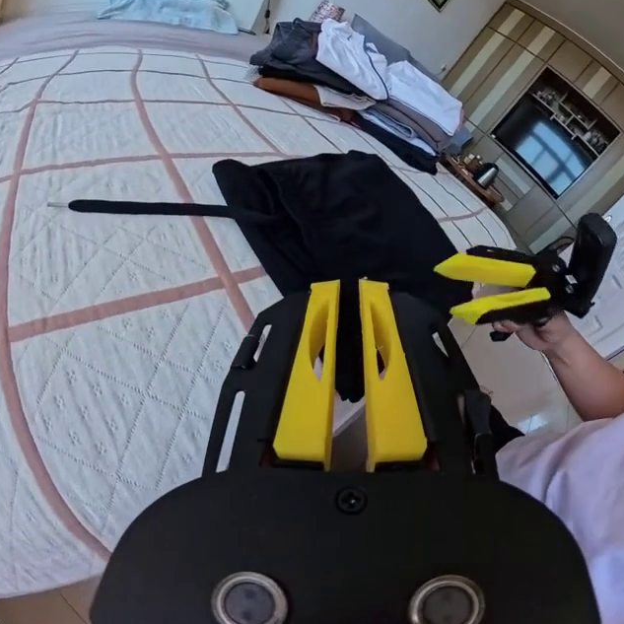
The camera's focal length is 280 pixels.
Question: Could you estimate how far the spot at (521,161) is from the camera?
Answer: 114.0 in.

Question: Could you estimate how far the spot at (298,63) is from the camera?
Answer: 24.6 in.

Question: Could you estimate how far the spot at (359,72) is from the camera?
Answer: 25.0 in.

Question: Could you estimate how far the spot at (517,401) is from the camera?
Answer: 57.5 in.

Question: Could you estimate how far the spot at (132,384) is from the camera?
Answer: 7.5 in.

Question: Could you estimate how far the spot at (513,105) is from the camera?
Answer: 100.7 in.

